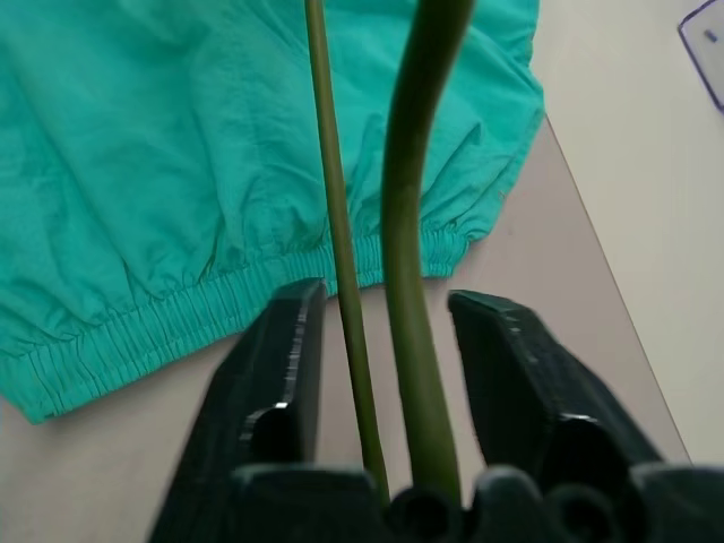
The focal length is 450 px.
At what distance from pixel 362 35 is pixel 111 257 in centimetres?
16.9

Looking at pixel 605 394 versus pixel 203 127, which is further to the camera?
pixel 203 127

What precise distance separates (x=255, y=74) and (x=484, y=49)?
0.152 m

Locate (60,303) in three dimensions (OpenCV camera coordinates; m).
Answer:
(-0.107, 0.012, 0.159)

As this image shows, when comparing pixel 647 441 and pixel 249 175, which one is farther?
pixel 249 175

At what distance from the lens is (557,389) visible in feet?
0.209

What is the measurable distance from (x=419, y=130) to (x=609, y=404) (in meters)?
0.050

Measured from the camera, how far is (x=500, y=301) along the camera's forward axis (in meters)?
0.085

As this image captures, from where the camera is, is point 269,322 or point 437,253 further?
point 437,253

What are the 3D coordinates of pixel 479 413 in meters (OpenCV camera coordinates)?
(0.023, 0.026, 0.083)

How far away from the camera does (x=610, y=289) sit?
32.6 centimetres

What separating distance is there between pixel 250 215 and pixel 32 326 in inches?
3.44

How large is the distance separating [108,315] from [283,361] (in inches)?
4.95

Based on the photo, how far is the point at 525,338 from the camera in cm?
7.2

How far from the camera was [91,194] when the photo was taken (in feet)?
0.559

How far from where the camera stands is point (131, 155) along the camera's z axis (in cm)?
18.1

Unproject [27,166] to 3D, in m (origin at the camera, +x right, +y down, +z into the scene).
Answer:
(-0.126, -0.040, 0.169)

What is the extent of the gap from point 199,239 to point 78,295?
47 millimetres

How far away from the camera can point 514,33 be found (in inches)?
11.49

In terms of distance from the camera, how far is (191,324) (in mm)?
173

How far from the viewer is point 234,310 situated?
180 mm
